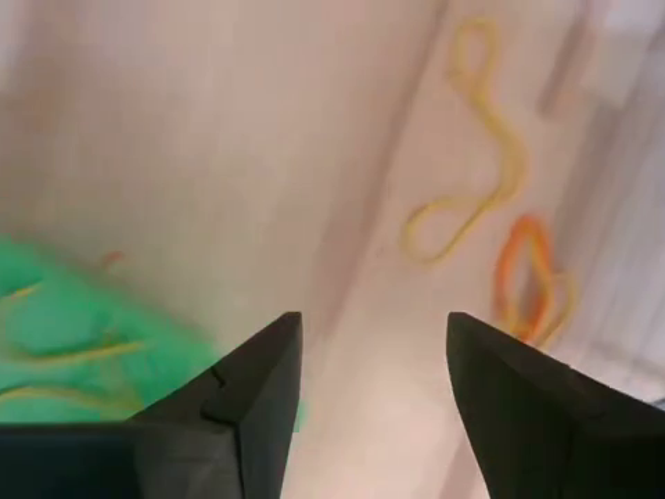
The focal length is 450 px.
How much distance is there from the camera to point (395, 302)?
219 mm

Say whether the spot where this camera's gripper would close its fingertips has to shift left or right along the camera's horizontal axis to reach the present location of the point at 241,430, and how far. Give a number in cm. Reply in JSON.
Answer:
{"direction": "left", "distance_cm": 2.4}

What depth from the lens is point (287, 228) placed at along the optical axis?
18.7 cm

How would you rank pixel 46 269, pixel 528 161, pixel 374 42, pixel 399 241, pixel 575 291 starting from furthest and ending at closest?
pixel 575 291, pixel 528 161, pixel 399 241, pixel 374 42, pixel 46 269

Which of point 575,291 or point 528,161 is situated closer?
point 528,161

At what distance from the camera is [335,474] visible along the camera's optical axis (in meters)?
0.230

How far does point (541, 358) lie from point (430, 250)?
14.1cm

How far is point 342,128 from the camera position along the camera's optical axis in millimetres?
186

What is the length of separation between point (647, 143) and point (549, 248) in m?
0.095

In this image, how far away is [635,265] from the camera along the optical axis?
0.966ft

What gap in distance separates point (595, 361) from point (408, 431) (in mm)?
150

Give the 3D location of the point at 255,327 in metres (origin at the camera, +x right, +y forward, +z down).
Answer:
(-0.033, 0.192, 0.033)

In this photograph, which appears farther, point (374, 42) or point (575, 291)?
point (575, 291)

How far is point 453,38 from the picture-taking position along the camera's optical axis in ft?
0.647

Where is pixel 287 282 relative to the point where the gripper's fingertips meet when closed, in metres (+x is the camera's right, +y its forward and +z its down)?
(-0.032, 0.084, -0.006)

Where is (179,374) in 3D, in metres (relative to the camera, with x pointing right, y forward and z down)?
(-0.062, 0.183, 0.051)

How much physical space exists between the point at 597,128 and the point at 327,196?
0.167 metres

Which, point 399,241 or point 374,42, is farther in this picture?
point 399,241

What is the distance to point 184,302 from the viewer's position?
0.581 ft

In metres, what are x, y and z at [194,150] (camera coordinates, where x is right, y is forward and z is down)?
(-0.050, 0.165, -0.036)

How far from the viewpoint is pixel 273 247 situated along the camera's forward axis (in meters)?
0.186

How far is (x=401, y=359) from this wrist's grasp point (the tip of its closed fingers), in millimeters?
128

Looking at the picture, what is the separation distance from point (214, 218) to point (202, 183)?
0.014m

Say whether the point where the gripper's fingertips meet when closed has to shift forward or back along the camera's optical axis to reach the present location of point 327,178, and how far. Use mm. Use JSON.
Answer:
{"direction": "forward", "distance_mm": 80}

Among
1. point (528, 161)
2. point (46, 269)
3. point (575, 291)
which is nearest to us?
point (46, 269)

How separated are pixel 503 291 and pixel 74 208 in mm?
209

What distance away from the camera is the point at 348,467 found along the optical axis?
23.2cm
